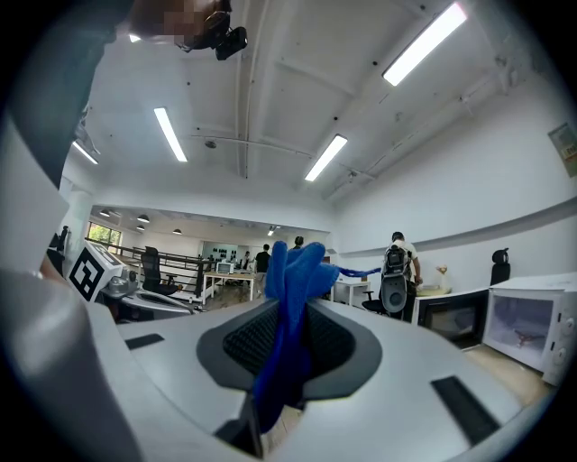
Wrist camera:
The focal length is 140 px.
3D dist the spot at pixel (318, 131) to the blue cloth at (291, 270)	2.86 metres
greater camera distance (the spot at pixel (188, 184), the blue cloth at (291, 270))	the spot at pixel (188, 184)
nearest pick (the spot at pixel (318, 131), the spot at pixel (327, 175))	the spot at pixel (318, 131)
